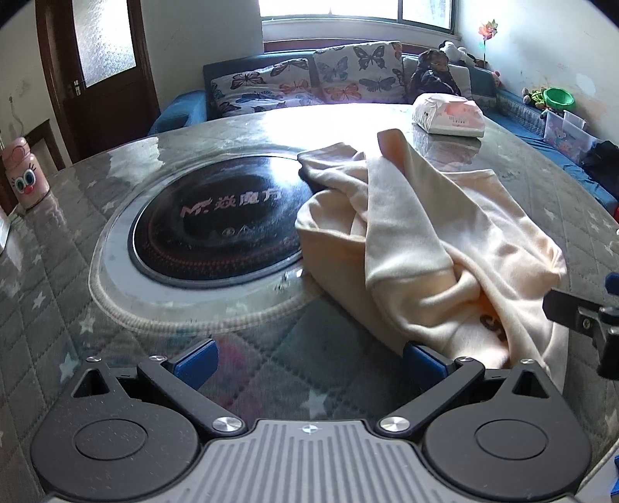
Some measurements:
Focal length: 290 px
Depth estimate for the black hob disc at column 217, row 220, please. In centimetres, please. 27.8 cm
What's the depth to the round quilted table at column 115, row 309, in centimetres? 20.1 cm
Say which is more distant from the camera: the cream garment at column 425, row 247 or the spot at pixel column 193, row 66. the spot at pixel column 193, row 66
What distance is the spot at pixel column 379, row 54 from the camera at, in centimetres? 143.9 cm
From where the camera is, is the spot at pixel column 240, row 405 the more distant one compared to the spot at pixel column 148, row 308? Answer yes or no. no
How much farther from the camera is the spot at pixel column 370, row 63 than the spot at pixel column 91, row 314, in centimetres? 127.2 cm
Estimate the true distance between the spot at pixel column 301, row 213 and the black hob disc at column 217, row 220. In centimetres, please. 9.4 cm
